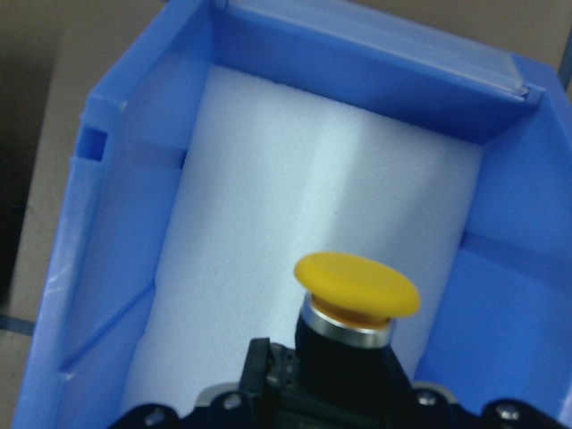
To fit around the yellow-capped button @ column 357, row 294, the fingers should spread 4.2 cm.
